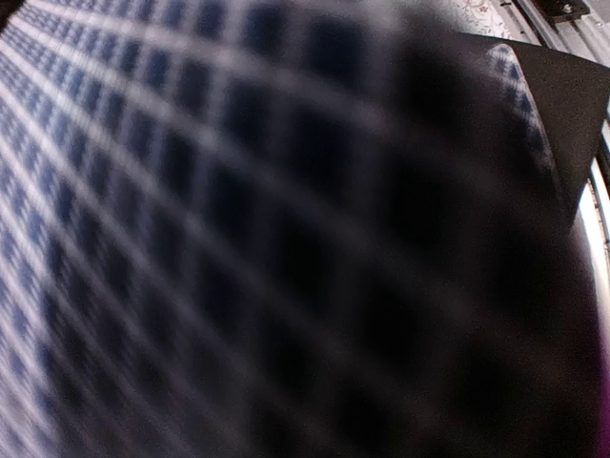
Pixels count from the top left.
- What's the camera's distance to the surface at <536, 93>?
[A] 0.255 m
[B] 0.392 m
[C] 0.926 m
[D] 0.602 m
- A
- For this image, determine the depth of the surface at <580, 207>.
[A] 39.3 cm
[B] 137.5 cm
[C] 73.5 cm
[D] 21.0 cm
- D
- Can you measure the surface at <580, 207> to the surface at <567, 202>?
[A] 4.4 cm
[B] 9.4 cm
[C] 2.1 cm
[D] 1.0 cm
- C
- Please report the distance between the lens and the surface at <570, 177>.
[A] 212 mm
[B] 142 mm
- A
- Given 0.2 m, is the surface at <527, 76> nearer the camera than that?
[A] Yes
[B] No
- B
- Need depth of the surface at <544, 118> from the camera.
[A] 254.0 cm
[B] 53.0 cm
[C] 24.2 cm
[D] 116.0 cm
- C
